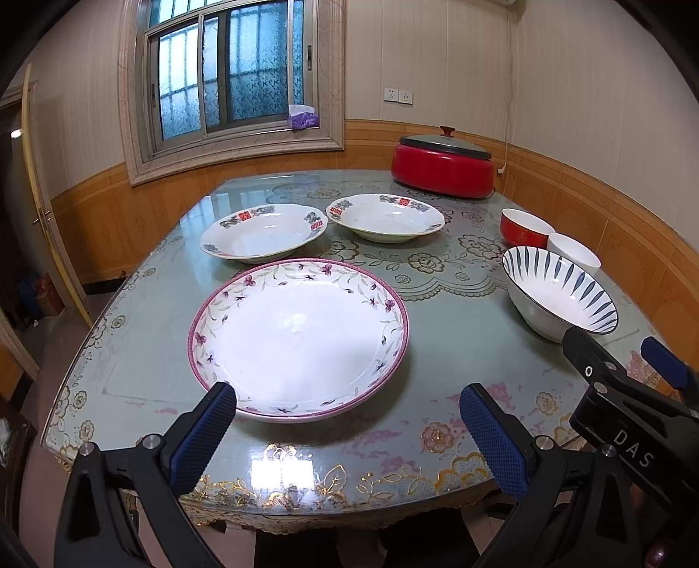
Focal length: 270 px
> Range to point (365, 177)? Use a full sentence.
The range from the camera to point (365, 177) is 797 millimetres.
> Tell me if point (252, 505) is farther away than the pink-rimmed plate at (299, 337). Return a boolean.
False
> Depth reading at point (543, 420)? Use a full sentence.
Point (543, 420) appears at a camera distance of 185 millimetres.
> Can you tell how far point (434, 185) is from the camera? Use a full sentence.
From the viewpoint of this photo, point (434, 185) is 646 millimetres away.
> Estimate the true distance between the pink-rimmed plate at (299, 337) and point (151, 188). Use a full sentence.
The pink-rimmed plate at (299, 337) and point (151, 188) are 1782 millimetres apart.
> Point (365, 177) from point (252, 505), distance? Use a full sentence.
Between point (365, 177) and point (252, 505), the distance is 866 millimetres.
